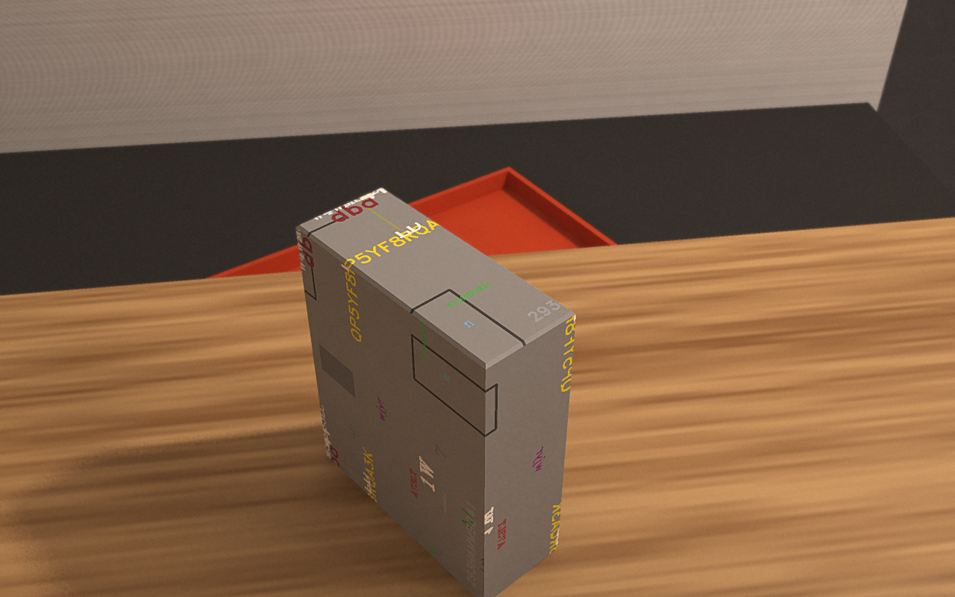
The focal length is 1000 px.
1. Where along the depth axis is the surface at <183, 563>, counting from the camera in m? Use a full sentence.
The surface at <183, 563> sits 0.283 metres from the camera.
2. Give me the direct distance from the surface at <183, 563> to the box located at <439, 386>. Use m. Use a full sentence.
Going straight from the surface at <183, 563> to the box located at <439, 386> covers 0.103 metres.
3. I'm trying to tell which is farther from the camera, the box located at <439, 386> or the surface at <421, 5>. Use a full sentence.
Between the surface at <421, 5> and the box located at <439, 386>, the one that lies farther from the camera is the surface at <421, 5>.
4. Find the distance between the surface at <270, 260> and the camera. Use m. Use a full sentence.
The surface at <270, 260> lies at roughly 0.777 metres from the camera.
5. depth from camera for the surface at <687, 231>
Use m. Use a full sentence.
The distance between the lens and the surface at <687, 231> is 0.840 metres.
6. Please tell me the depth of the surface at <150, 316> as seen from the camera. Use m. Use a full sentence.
From the viewpoint of this photo, the surface at <150, 316> is 0.369 metres away.
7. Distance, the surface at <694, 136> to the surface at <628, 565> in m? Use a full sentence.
A straight line from the surface at <694, 136> to the surface at <628, 565> would be 0.740 metres long.
